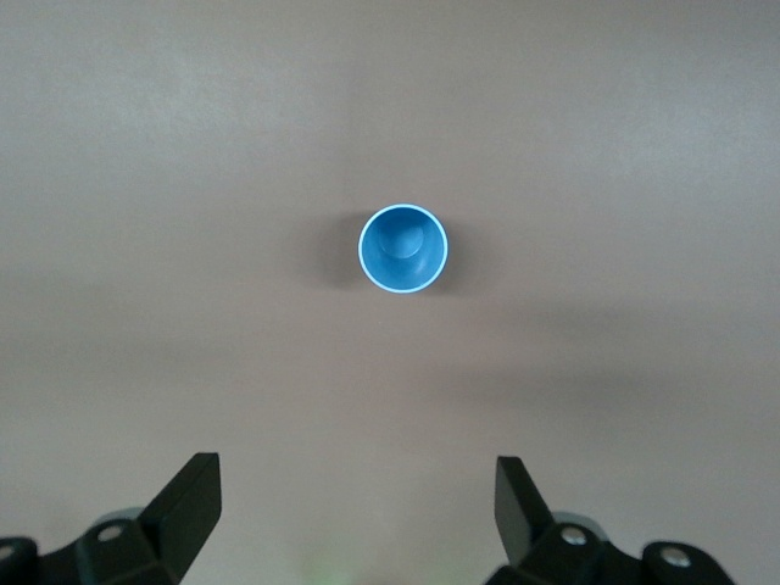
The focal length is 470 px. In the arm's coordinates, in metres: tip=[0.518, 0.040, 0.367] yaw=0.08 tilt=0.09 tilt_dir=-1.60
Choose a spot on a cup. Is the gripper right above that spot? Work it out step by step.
Cup: pixel (402, 246)
Spot straight below the gripper: (383, 281)
Gap right in the image ≈ 0.021 m
Gap up in the image ≈ 0.038 m
Image right, in the arm's axes = (cos(yaw), sin(yaw)) = (cos(0.08), sin(0.08)) = (0.997, 0.080)
Image up, in the arm's axes = (-sin(yaw), cos(yaw)) = (-0.080, 0.997)
Move = gap right * image right + gap up * image up = 0.021 * (0.997, 0.080) + 0.038 * (-0.080, 0.997) = (0.018, 0.040) m
Goal = tip + move = (0.518, 0.040) + (0.018, 0.040) = (0.536, 0.080) m
Length of the move = sqrt(0.018^2 + 0.040^2) = 0.044 m
Lined up (within 0.02 m)? 0.044 >= 0.02, so no
